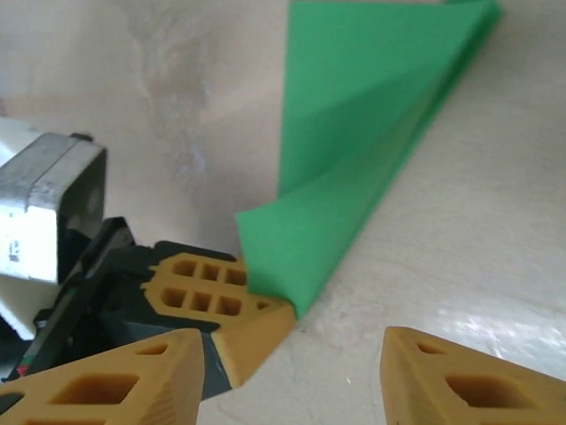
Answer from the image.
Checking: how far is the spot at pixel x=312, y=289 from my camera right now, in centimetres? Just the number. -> 18.3
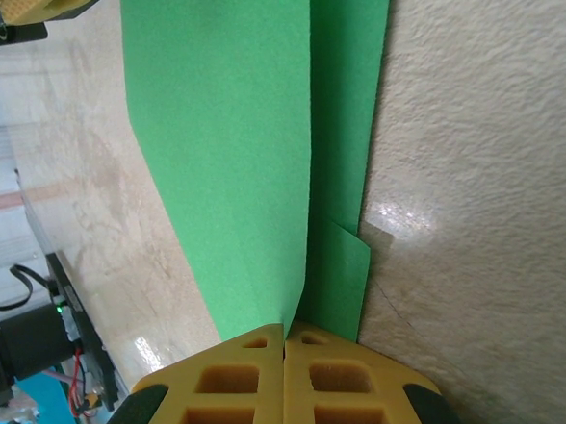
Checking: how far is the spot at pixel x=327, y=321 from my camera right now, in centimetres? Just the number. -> 8.1
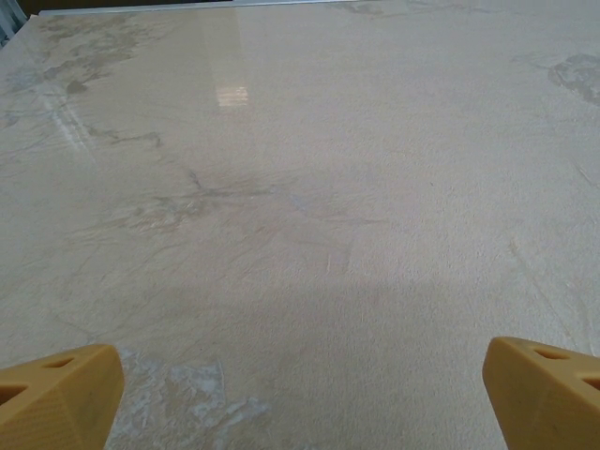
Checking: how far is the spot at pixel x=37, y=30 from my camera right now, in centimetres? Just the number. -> 34.3
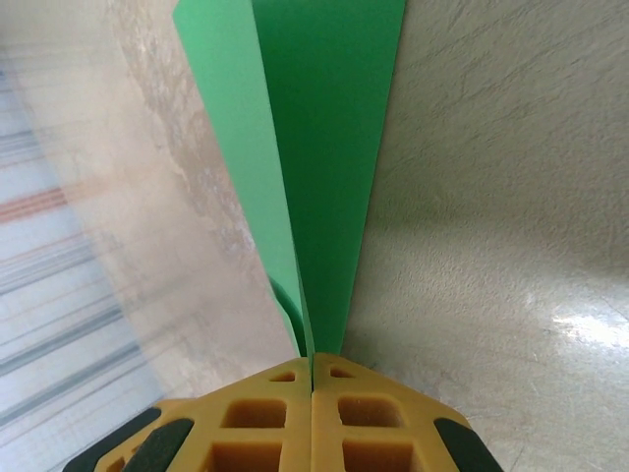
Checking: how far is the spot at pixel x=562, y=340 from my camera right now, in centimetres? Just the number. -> 9.5
